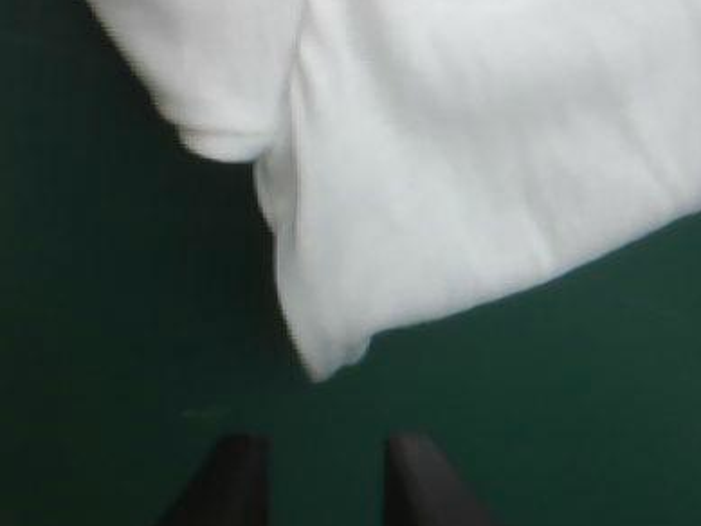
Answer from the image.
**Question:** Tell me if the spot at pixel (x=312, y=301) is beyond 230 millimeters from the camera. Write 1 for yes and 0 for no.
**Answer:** 0

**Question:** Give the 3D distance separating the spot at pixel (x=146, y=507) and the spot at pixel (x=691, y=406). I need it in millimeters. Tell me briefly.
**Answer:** Somewhere around 123 millimeters.

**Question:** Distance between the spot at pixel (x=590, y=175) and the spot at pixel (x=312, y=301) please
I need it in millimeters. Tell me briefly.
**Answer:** Best guess: 53 millimeters.

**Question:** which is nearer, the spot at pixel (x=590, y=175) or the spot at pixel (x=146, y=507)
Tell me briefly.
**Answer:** Closer: the spot at pixel (x=590, y=175)

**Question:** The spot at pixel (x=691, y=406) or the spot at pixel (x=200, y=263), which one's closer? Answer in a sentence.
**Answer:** Pretty sure it's the spot at pixel (x=200, y=263).

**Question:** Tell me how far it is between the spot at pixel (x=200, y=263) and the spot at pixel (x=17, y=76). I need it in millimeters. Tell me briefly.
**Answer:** Around 46 millimeters, point to point.

